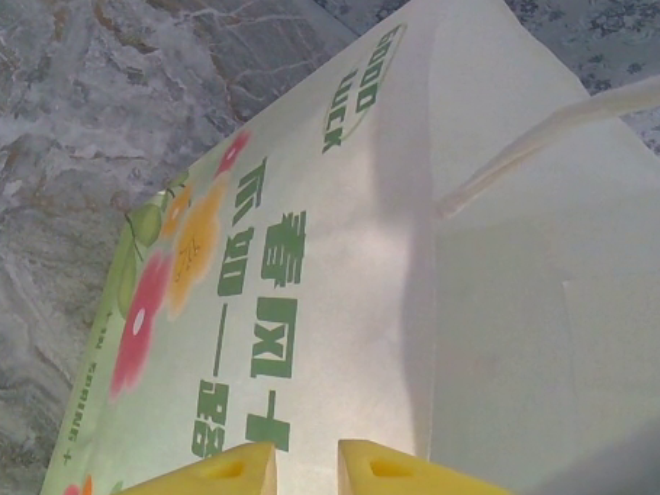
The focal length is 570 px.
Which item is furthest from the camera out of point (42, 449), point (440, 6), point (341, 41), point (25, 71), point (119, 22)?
point (341, 41)

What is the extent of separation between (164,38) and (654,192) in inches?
12.42

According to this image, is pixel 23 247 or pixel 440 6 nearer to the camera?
pixel 440 6

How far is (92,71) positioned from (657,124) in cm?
50.5

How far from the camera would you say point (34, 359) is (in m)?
0.294

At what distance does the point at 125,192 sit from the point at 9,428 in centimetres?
14.7

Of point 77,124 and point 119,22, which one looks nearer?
point 77,124

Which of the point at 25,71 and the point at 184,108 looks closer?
the point at 25,71

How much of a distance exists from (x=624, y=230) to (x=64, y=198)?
28.1 centimetres

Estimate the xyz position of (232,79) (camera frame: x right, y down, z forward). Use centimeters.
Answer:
(-7.1, -12.1, 40.9)

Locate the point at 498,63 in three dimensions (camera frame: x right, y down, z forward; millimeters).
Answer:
(40, -44, 138)

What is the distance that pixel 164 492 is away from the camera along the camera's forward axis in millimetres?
70

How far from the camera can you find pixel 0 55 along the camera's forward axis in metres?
0.309

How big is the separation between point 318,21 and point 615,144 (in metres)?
0.352

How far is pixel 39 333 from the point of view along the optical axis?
298 mm

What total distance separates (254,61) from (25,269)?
0.225m

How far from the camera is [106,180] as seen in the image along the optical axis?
336 mm

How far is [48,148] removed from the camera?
31.8 cm

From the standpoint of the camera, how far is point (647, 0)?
1.451 ft

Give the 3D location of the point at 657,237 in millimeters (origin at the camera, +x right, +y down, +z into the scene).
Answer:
(102, -3, 182)

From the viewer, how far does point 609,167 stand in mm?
179

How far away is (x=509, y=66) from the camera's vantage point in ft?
0.462

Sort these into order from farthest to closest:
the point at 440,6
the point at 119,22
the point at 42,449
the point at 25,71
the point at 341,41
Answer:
the point at 341,41, the point at 119,22, the point at 25,71, the point at 42,449, the point at 440,6
